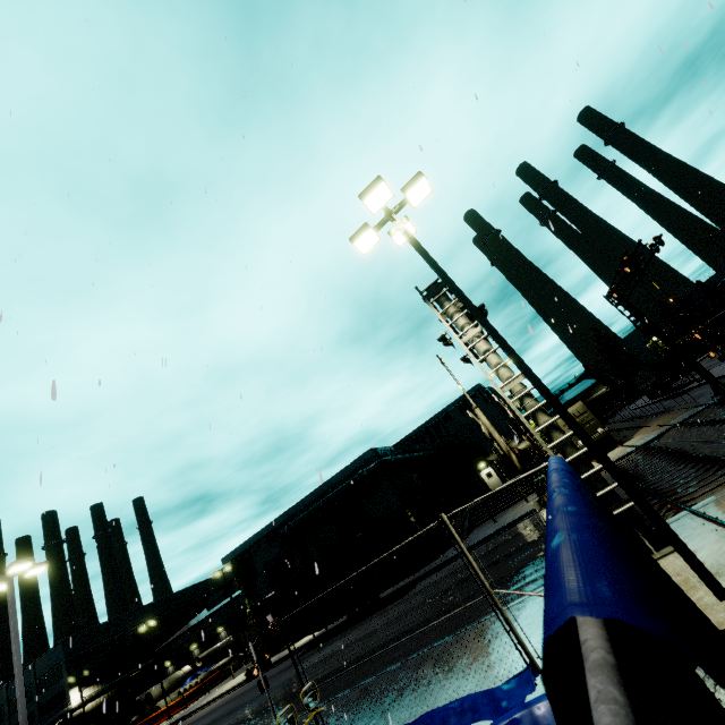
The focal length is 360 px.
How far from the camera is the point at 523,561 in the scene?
15.1 m

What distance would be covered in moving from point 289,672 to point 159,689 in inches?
1423

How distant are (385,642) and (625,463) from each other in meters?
16.1

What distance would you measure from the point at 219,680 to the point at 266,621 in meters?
15.6

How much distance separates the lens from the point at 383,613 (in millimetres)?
23312

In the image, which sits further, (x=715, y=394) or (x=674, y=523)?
(x=715, y=394)

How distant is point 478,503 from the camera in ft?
121

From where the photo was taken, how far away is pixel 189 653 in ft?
171

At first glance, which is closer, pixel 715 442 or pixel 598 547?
pixel 598 547

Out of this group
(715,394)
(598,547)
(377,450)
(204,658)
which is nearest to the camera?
(598,547)

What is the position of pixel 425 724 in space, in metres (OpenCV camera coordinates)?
(1.19, 6.87, 6.88)

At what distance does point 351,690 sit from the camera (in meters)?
12.0

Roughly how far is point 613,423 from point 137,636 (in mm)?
79709

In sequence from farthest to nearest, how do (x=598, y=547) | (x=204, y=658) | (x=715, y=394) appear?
1. (x=204, y=658)
2. (x=715, y=394)
3. (x=598, y=547)

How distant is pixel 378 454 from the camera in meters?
35.0

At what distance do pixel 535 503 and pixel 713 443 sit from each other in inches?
392

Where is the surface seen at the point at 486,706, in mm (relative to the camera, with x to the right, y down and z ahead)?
(2231, 6183, 6520)

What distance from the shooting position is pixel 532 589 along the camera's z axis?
1156 centimetres

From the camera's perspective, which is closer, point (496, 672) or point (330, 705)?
point (496, 672)

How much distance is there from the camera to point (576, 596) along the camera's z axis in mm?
521

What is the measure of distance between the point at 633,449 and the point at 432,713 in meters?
21.7

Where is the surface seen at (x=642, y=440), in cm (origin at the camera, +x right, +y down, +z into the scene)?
(1819, 503, 2352)

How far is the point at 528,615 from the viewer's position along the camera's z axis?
9.21 m
